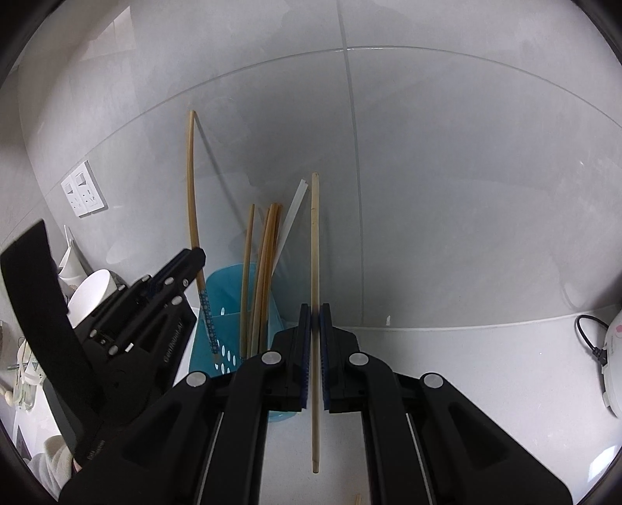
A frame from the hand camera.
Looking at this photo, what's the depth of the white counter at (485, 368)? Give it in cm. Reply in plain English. Roughly 24.5 centimetres.
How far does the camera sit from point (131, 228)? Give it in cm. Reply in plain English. 28.7 centimetres.
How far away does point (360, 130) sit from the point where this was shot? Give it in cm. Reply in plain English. It's 15.9 centimetres away.
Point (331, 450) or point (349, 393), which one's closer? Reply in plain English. Going with point (349, 393).
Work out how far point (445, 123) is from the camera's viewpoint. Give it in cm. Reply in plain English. Depth: 13.9 centimetres.
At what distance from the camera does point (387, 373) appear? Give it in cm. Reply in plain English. Point (387, 373) sits about 7.0 centimetres away.
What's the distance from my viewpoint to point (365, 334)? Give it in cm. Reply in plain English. I'd estimate 32.8 centimetres.
